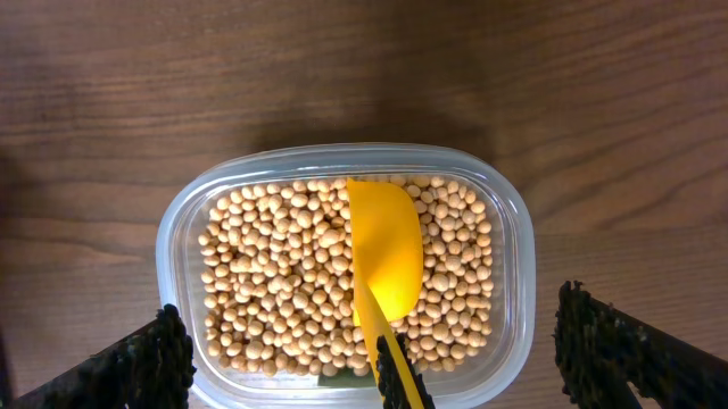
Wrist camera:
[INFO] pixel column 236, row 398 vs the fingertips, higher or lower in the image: lower
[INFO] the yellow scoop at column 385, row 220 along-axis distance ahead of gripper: 6 cm
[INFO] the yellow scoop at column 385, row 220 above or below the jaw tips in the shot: above
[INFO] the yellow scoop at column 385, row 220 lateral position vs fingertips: 1 cm right
